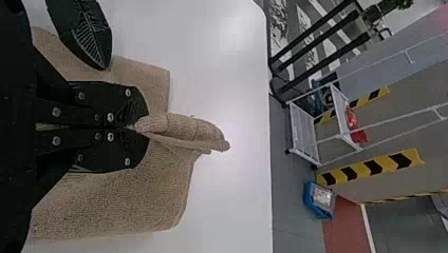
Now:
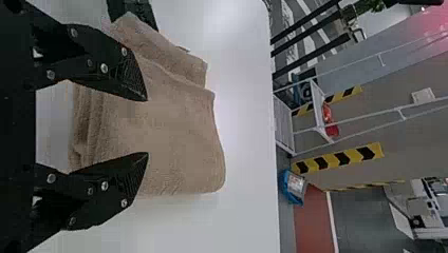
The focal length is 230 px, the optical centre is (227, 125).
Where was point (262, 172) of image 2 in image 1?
[251, 188]
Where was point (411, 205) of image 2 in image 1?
out of view
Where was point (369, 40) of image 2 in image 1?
[395, 36]
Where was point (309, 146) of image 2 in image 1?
[334, 155]
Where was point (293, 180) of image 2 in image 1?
[319, 193]
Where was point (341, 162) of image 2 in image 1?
[373, 172]
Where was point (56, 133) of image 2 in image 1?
out of view
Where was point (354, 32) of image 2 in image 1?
[380, 32]
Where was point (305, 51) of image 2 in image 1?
[326, 53]
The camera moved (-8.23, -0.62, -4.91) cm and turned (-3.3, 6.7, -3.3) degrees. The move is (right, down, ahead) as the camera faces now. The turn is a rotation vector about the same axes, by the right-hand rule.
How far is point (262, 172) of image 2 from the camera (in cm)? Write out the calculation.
Match in image 1: (251, 188)
Lens distortion: small
Without the rotation = (251, 188) rotated by (3.3, -6.7, 3.3) degrees = (221, 174)
Parallax in x = 221 - 262 = -41 px
Pixels from centre = 221 - 227 = -6 px
Depth = (focal length × move right - pixels from centre × move ahead) / parallax = (230 × (-8.23) - (-6) × (-4.91)) / (-41) = (-1892.9 - 29.46) / (-41) = -1922.36 / (-41) = 46.9 cm
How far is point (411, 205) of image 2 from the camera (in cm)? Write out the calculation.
Match in image 1: out of view, so can't triangulate
Depth by eye ≈ 665.3 cm
